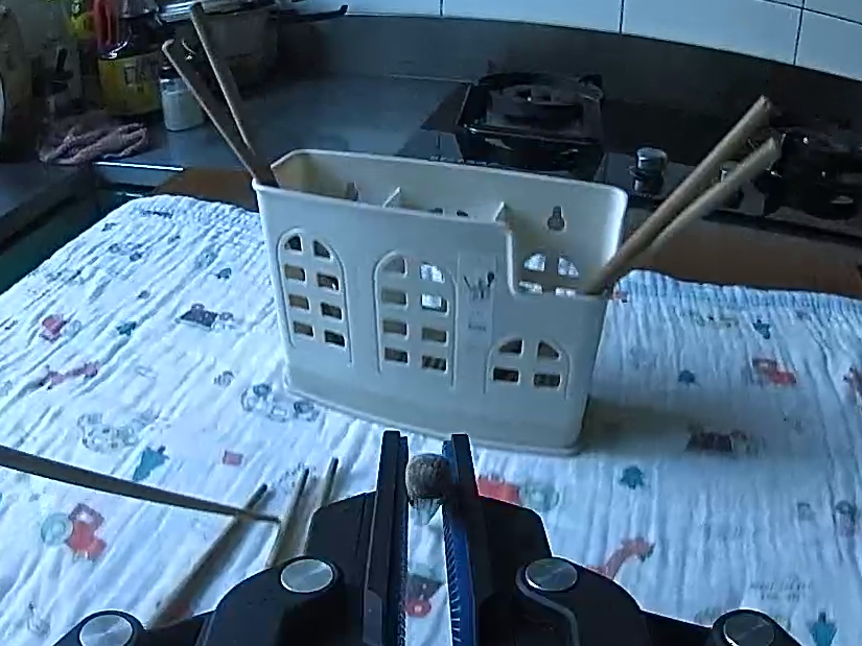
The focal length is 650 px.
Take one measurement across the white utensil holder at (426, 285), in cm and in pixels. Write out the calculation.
Physical size ≈ 18.6 cm
Edges: (272, 273), (602, 323)
Size in pixels = sqrt((602 - 272)^2 + (323 - 273)^2) = 334 px
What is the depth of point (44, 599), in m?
0.264
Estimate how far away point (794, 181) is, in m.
0.777
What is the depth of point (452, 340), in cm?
34.2
